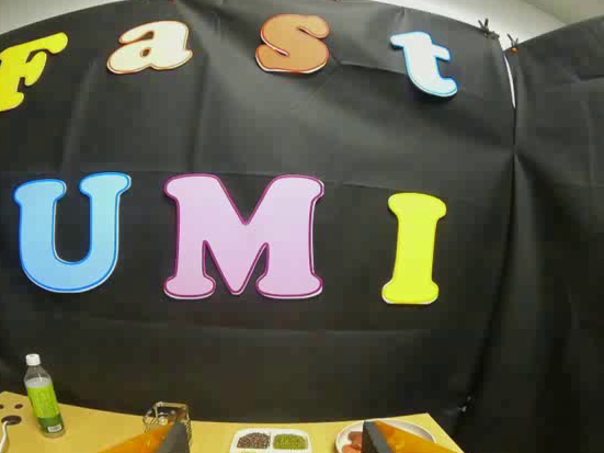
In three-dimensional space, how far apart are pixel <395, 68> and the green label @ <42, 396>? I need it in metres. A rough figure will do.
1.27 m.

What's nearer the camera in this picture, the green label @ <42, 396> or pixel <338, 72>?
The green label @ <42, 396>.

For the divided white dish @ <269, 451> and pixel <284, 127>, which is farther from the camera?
Pixel <284, 127>.

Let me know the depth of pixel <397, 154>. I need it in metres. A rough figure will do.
0.89 m.

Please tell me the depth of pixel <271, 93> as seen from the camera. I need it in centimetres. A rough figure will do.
86 cm.

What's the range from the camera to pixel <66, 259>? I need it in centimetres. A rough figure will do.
75 cm.

